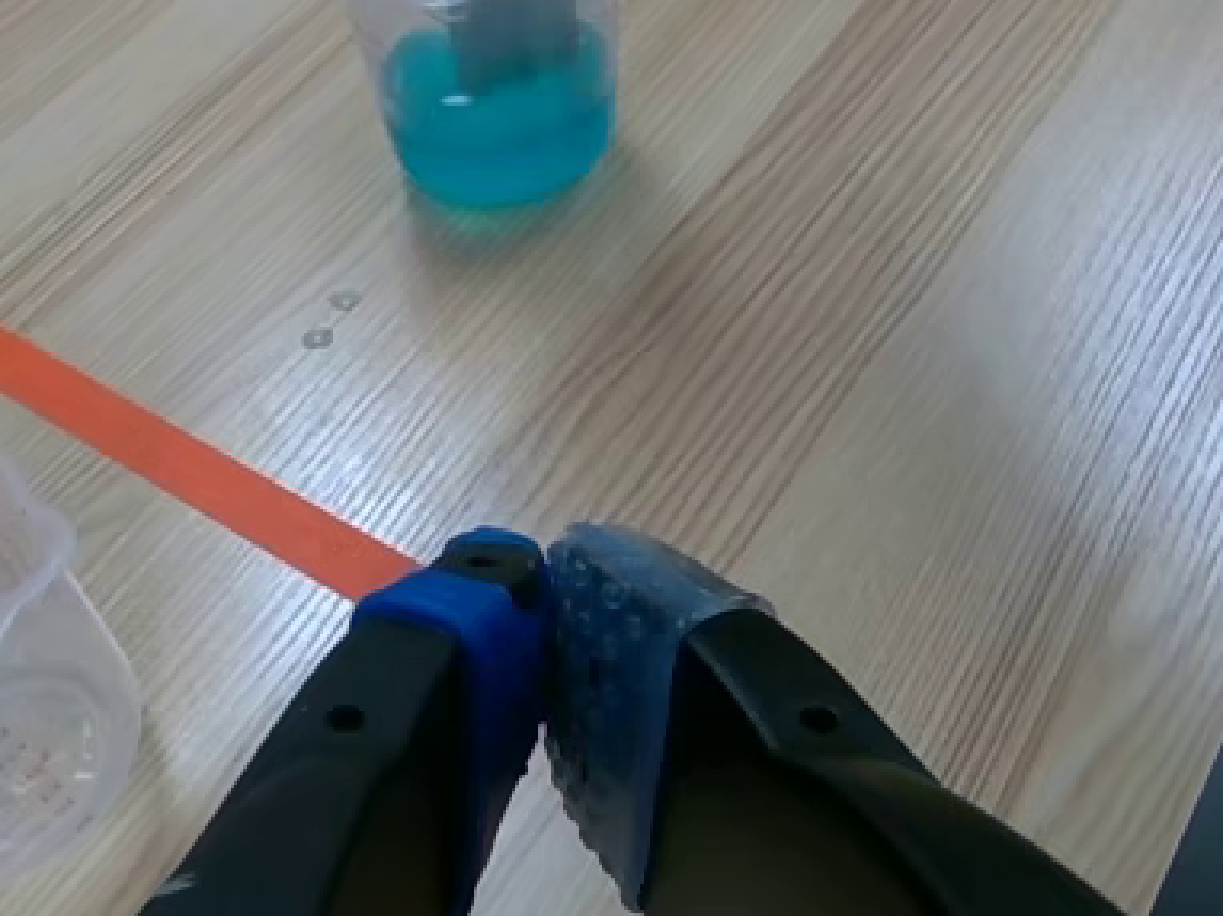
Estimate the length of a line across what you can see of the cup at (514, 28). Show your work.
Actual span ≈ 7.9 cm
Opposite edges: (356, 38), (614, 22)
Span in the image = √((614 - 356)² + (38 - 22)²) = 258 px
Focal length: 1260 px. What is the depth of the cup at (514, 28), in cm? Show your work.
Distance from the camera = focal length · actual span / span in the image = 1260 · 7.9 / 258 = 38.6 cm
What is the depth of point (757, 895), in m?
0.078
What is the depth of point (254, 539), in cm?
36.1
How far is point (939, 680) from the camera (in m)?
0.315
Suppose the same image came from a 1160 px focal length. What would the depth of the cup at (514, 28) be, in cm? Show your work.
Distance from the camera = focal length · actual span / span in the image = 1160 · 7.9 / 258 = 35.5 cm
